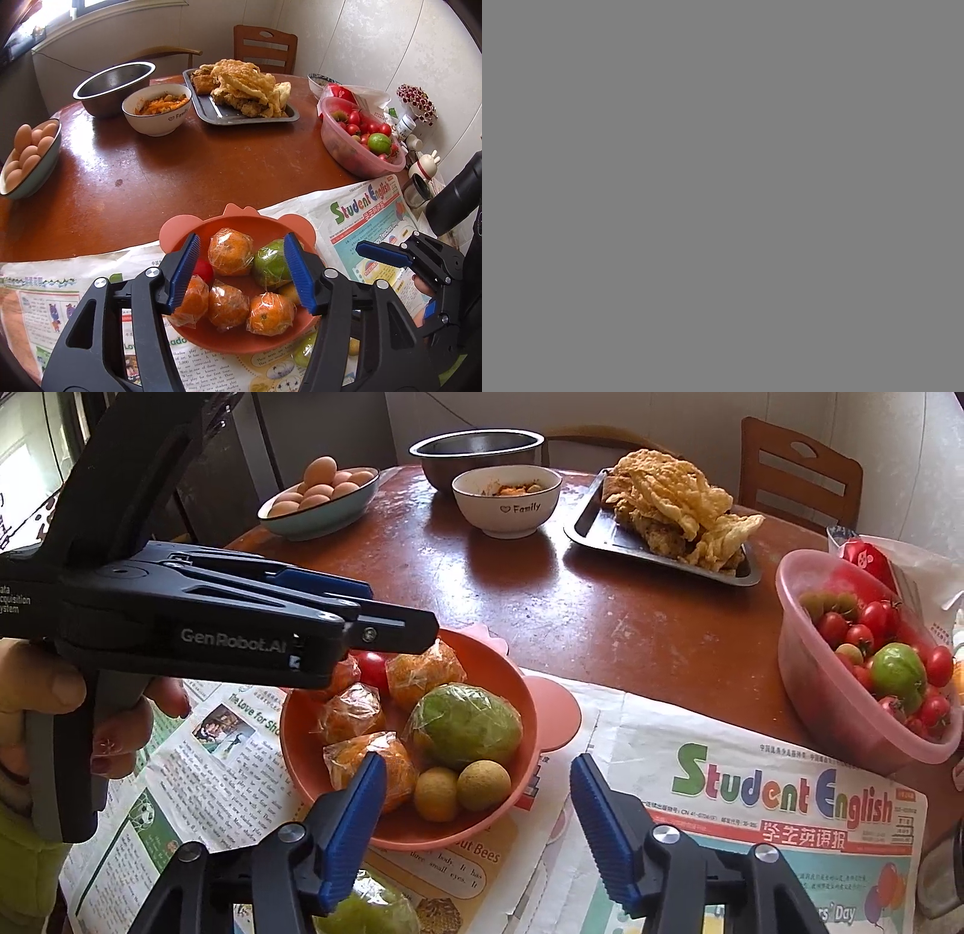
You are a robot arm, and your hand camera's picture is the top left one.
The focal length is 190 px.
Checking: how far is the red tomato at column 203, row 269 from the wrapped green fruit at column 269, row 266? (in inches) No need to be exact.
Roughly 2 in.
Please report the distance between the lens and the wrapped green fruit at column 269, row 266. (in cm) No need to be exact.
Somewhere near 15 cm.
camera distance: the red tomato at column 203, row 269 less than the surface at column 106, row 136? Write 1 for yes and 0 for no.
1
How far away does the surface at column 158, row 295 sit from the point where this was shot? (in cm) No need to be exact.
Looks like 8 cm.
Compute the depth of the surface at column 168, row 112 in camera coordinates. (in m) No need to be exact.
That's 0.22 m.
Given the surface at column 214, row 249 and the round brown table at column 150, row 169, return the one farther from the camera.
Looks like the round brown table at column 150, row 169.
